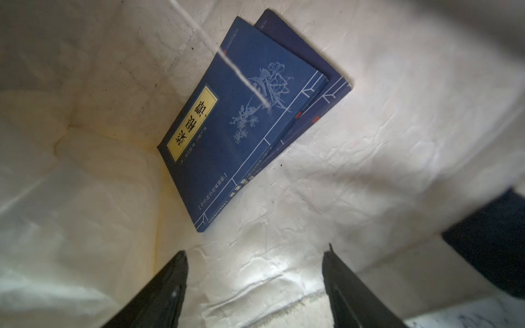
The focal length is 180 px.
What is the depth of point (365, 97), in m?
0.144
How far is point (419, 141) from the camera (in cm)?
12.2
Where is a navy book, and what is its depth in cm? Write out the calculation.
Location: (225, 132)
Edge pixels: (174, 183), (283, 48)
Span in the image = √((283 - 174)² + (183 - 48)²) = 174 px
Real span ≈ 18.1 cm
Depth = focal length · real span / span in the image = 180 · 18.1 / 174 = 18.7 cm
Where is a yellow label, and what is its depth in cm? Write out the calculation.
Location: (203, 106)
Edge pixels: (171, 154), (212, 92)
Span in the image = √((212 - 171)² + (154 - 92)²) = 74 px
Real span ≈ 8.8 cm
Depth = focal length · real span / span in the image = 180 · 8.8 / 74 = 21.4 cm
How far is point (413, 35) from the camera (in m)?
0.128
